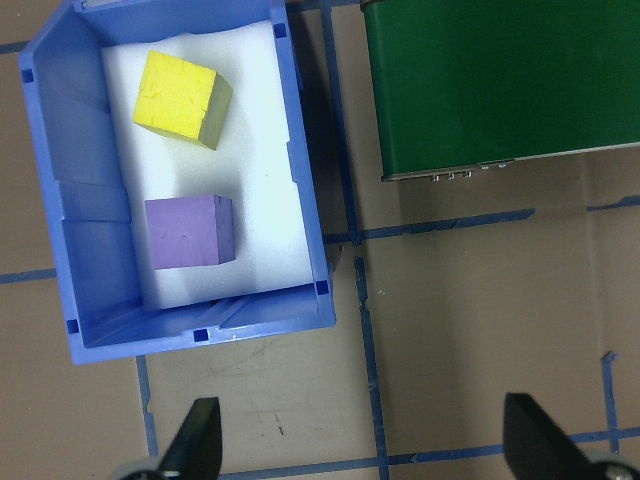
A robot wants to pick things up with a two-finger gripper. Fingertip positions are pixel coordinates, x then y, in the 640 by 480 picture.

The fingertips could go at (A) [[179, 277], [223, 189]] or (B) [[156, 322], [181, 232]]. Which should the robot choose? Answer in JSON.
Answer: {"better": "A", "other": "finger_hits_object"}

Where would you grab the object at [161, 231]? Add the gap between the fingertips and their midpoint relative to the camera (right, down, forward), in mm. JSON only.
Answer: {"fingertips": [[161, 193], [226, 271]], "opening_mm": 90, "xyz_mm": [-116, -7, 413]}

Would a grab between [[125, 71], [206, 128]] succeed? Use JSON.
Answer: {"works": false, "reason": "finger_hits_object"}

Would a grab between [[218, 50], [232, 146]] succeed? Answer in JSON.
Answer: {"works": false, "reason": "slips"}

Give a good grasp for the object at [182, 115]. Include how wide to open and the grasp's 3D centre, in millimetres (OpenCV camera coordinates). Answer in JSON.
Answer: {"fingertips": [[173, 148], [196, 61]], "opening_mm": 79, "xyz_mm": [-123, -120, 410]}

